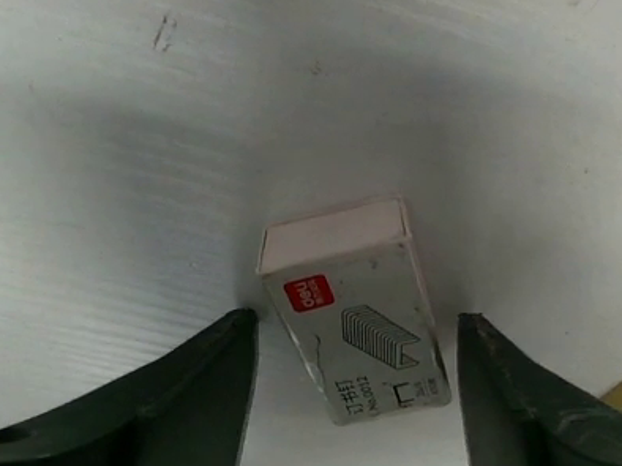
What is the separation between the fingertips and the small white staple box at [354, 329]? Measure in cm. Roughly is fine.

2 centimeters

